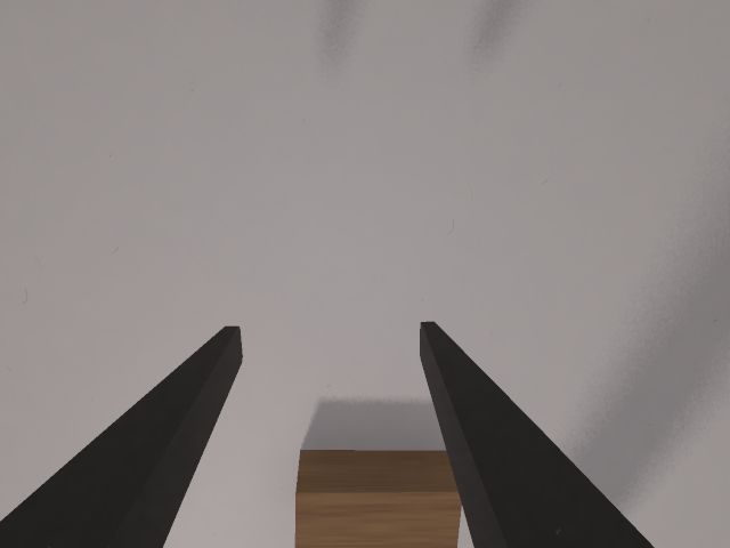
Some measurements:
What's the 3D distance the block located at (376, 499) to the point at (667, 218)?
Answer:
0.208 metres
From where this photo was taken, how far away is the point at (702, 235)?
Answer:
0.264 metres
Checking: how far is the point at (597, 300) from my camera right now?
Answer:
0.269 metres
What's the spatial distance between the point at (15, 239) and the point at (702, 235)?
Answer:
0.349 metres
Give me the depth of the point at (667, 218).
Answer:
0.261 metres
